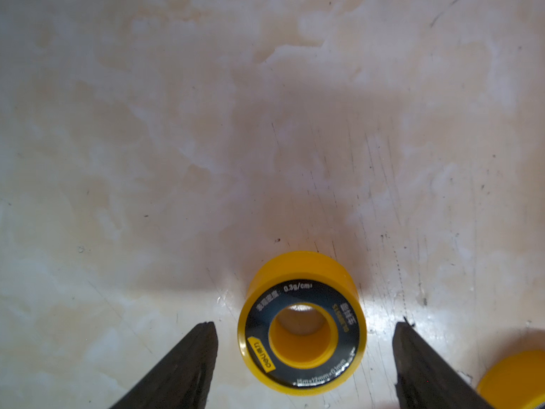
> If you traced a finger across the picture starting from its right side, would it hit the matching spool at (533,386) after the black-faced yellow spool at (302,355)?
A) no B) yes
A)
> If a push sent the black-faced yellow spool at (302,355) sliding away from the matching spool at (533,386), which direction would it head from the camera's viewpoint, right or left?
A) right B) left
B)
